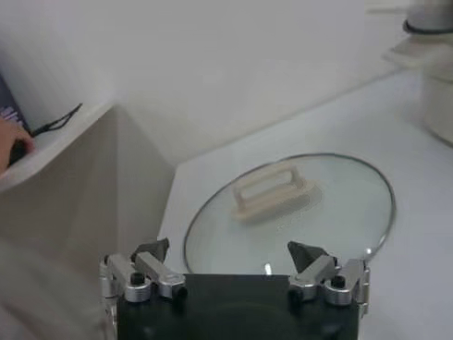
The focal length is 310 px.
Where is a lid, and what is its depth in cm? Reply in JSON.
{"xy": [313, 200], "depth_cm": 40.5}
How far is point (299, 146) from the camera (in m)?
0.55
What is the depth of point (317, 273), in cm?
16.0
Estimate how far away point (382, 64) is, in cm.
62.1
